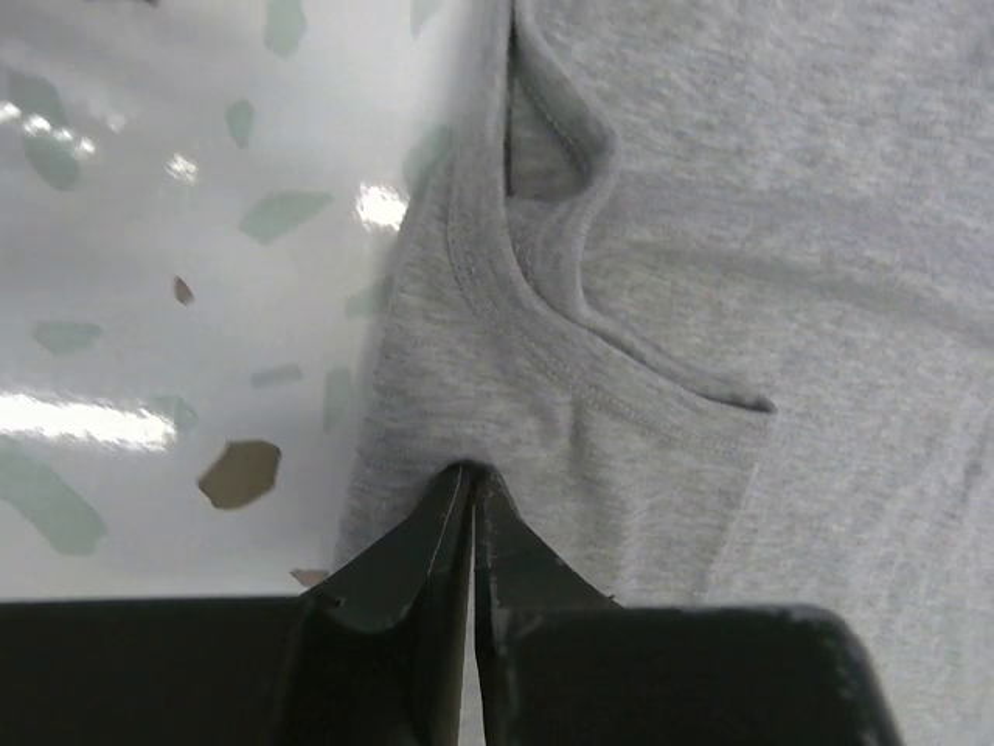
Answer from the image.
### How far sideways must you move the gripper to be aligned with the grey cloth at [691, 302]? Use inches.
Something like 2 inches to the right.

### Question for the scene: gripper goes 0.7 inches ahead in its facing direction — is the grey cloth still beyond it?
yes

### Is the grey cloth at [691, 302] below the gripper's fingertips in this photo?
No.

